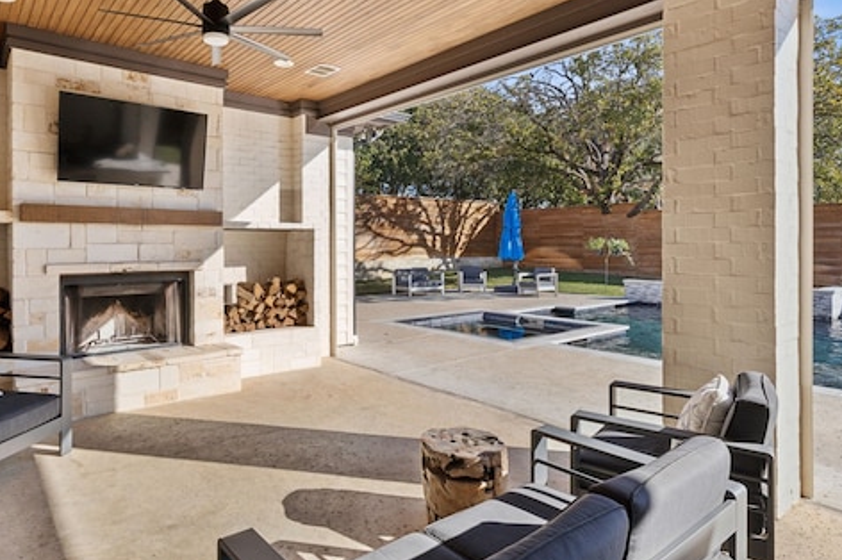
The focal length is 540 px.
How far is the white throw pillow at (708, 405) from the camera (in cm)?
226.2
